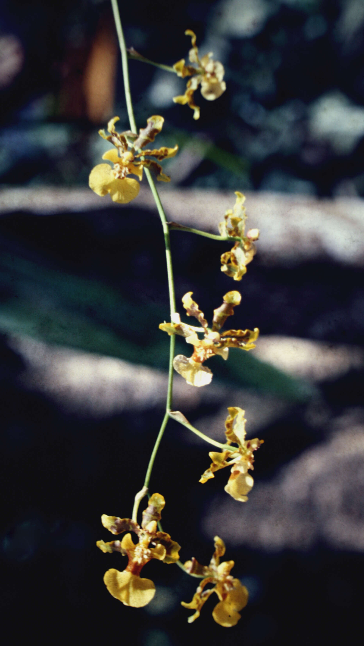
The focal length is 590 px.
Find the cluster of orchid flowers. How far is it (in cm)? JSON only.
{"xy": [184, 367], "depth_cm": 15.8}
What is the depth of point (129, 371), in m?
0.205
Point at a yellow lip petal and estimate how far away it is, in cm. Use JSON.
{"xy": [129, 588], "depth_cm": 15.4}
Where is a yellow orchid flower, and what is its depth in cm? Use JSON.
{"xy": [137, 553], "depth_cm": 15.3}
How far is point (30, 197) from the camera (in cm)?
20.4
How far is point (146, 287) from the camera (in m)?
0.206
